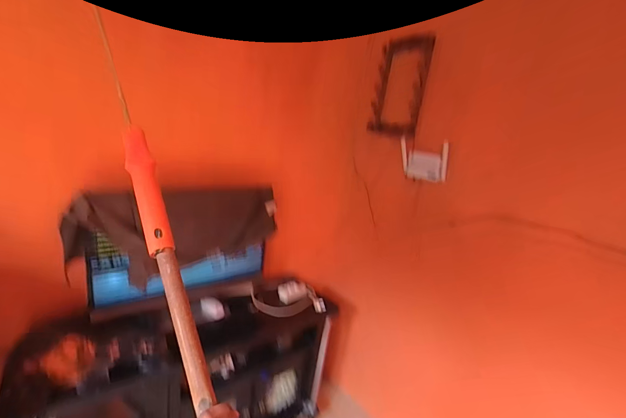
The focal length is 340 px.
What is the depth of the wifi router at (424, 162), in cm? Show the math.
Opposite edges: (401, 159), (448, 159)
Real size ≈ 20.4 cm
Apparent size = 448 - 401 = 47 px
Depth = focal length · real size / apparent size = 340 · 20.4 / 47 = 147.6 cm
